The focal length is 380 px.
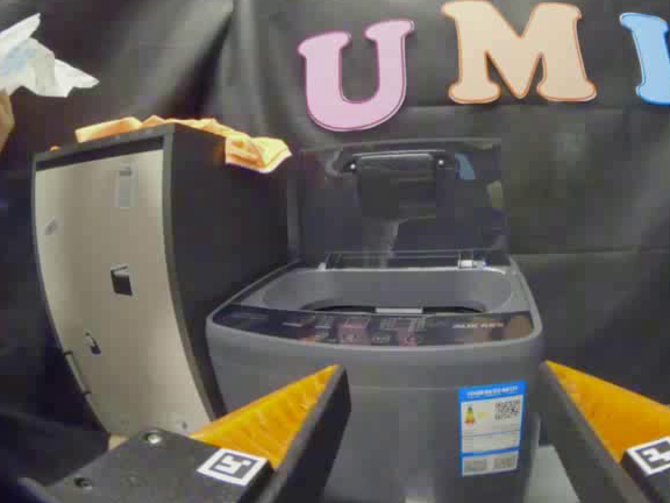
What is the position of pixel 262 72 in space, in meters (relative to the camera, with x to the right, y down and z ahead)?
(-0.227, -0.530, 0.914)

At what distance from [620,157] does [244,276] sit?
79.5cm

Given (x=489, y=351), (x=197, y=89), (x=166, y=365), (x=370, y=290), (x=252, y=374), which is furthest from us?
(x=197, y=89)

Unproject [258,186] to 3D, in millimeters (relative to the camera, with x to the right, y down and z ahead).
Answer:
(-121, -109, 573)

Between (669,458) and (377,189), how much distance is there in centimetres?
58.1

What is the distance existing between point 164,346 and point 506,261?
498mm

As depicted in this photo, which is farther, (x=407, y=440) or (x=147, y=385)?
(x=147, y=385)

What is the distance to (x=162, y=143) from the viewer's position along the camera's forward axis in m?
0.378

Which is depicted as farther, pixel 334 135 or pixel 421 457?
pixel 334 135

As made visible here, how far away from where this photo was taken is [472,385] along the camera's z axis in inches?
10.72

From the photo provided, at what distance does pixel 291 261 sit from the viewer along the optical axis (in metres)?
0.673

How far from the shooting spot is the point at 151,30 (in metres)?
0.745

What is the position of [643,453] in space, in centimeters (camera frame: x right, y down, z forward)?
(6.6, 6.1, 5.6)

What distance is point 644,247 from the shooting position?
2.135ft

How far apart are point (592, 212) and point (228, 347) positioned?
0.759 metres

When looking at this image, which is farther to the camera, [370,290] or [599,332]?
[599,332]

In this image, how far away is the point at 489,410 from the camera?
27.1 cm

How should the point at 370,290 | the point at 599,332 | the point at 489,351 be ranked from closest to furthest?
the point at 489,351 < the point at 370,290 < the point at 599,332

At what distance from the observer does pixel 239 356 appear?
369 millimetres

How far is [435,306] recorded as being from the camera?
1.797 feet

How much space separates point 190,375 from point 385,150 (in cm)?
48.0

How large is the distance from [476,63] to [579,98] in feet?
0.821

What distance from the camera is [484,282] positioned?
0.517 meters
